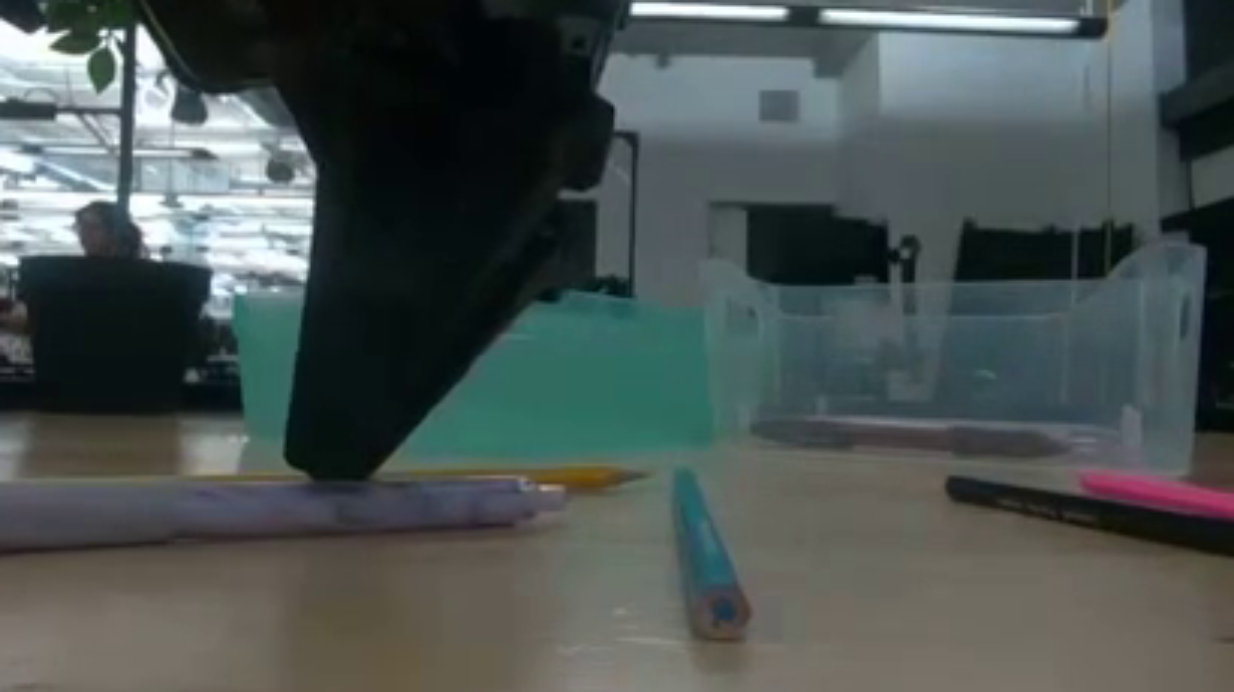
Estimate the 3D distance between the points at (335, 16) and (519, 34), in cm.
6.4
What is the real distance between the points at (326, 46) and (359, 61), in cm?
6.4
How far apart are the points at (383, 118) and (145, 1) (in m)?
0.074
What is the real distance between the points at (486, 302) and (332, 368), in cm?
4.8
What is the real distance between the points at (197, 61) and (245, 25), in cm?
2.2
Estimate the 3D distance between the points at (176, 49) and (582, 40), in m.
0.125
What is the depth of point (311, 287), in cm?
19.3
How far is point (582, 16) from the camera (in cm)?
15.8
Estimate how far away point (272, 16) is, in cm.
22.9
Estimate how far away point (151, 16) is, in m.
0.227
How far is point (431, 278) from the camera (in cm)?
19.2
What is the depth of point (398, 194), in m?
0.200
